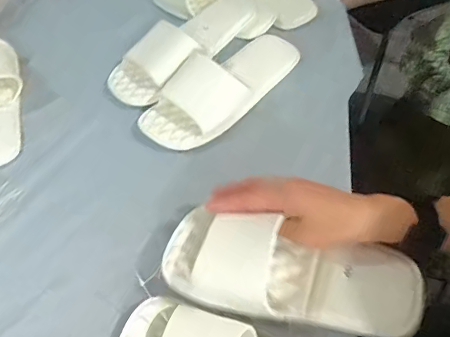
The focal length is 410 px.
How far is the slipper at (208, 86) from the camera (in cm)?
55.7
